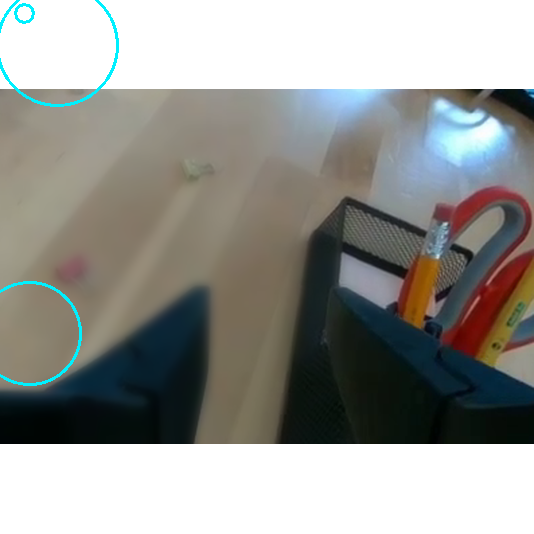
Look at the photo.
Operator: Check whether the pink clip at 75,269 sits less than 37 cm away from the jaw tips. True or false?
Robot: true
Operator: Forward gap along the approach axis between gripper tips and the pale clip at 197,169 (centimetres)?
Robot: 22.4
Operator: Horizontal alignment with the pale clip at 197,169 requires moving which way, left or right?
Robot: left
